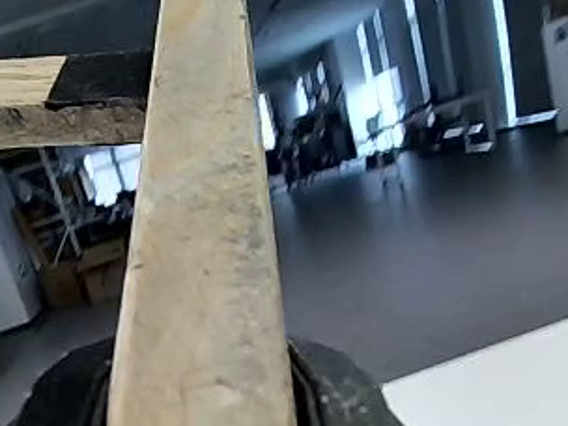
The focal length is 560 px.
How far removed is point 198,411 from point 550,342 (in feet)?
1.576

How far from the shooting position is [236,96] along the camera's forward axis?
0.113 m

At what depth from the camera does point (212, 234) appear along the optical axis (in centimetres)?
8.3

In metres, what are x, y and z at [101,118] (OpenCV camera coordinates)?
(-0.042, -0.021, 0.132)

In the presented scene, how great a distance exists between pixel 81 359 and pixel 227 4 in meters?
0.093

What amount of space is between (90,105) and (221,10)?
0.116ft

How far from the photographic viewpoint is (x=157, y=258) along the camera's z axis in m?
0.079

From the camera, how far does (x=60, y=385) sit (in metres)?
0.063

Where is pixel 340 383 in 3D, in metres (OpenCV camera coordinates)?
(0.007, 0.020, 0.067)

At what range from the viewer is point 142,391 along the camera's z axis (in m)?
0.064

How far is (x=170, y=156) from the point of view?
98 millimetres

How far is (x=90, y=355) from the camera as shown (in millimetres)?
69

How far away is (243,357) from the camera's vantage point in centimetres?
6.8

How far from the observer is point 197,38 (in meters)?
0.127

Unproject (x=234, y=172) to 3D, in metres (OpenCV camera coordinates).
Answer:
(-0.008, -0.006, 0.095)

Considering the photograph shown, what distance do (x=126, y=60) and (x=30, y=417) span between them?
10.3 cm
